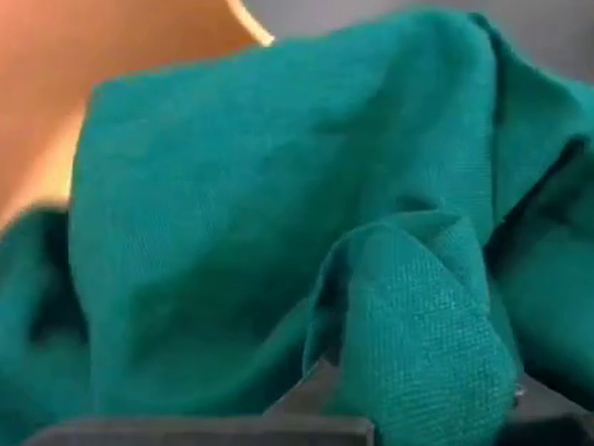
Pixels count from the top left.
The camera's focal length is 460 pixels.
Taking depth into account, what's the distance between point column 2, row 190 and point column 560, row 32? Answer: 345 mm
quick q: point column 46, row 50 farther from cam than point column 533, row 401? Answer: yes
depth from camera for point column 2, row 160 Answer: 214 mm
